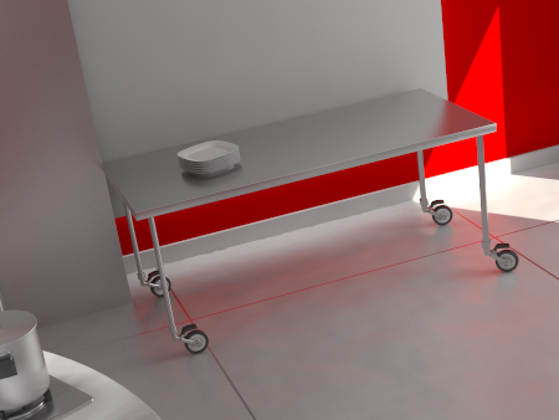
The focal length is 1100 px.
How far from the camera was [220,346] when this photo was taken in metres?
4.57

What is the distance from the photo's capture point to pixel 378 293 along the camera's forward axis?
483 centimetres

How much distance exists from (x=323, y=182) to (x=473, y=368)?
175cm

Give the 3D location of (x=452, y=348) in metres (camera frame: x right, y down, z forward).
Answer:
(0.68, 0.54, 4.29)

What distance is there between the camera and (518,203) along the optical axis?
557cm

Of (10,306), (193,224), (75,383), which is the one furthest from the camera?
(193,224)

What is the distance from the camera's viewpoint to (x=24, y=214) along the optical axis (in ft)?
15.7

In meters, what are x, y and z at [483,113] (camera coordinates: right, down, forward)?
(1.06, -0.50, 5.81)

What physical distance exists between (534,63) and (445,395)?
2443 mm

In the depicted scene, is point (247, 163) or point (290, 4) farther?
point (290, 4)

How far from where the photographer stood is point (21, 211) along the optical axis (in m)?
4.78

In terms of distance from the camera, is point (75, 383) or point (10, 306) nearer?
point (75, 383)

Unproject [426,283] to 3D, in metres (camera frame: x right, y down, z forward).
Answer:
(0.65, 0.33, 4.85)

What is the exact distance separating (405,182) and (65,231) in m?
1.86

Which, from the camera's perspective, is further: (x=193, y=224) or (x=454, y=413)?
(x=193, y=224)

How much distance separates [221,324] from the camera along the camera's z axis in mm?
4748

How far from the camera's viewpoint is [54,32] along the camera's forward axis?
4.60 meters

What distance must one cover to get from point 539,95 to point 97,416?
13.2 feet

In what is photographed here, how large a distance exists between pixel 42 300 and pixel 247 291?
93cm

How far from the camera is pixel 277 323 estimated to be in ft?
15.4

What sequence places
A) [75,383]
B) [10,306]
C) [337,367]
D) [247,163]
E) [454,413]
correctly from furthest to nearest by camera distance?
1. [10,306]
2. [247,163]
3. [337,367]
4. [454,413]
5. [75,383]

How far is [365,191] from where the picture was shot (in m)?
5.72

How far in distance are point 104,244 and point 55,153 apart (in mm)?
478
